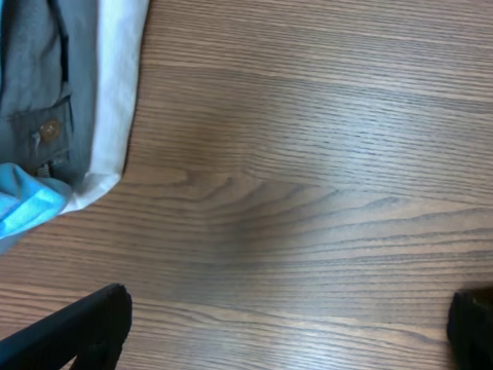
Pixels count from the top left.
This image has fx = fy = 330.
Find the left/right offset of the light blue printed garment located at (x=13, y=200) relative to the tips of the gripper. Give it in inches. left by 5.6 in
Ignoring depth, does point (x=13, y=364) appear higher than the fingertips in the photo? no
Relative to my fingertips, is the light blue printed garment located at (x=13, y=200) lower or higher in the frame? higher
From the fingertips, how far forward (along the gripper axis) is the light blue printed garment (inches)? 3.0 in
